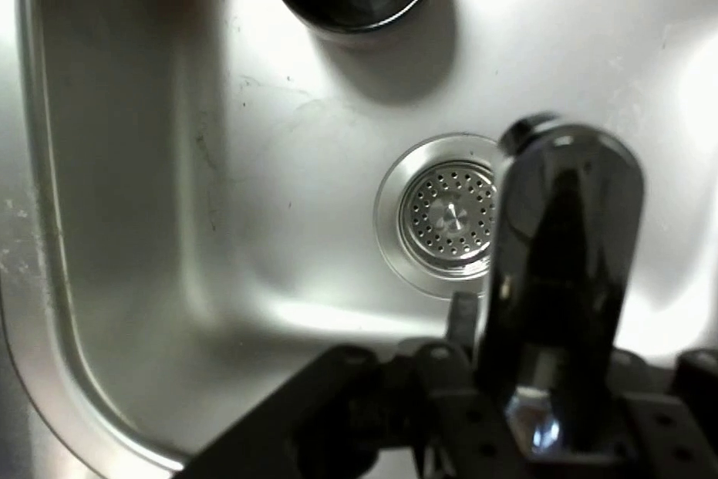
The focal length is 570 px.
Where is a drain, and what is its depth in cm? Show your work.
Pixel: (437, 195)
Opposite edges: (428, 291), (440, 137)
Apparent size = √((440 - 428)² + (291 - 137)²) = 154 px
Actual size ≈ 11.5 cm
Distance from the camera = focal length × actual size / apparent size = 570 × 11.5 / 154 = 42.6 cm
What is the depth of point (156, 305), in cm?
36.2
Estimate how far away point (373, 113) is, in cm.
39.7
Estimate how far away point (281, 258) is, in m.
0.429
